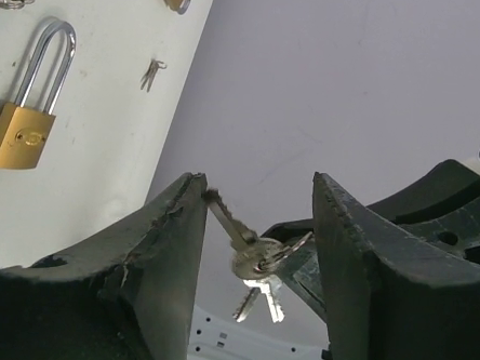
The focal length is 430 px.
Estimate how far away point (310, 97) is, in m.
0.825
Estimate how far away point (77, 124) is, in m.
0.412
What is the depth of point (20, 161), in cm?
30.9
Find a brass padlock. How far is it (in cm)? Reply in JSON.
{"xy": [23, 129], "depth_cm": 30.1}
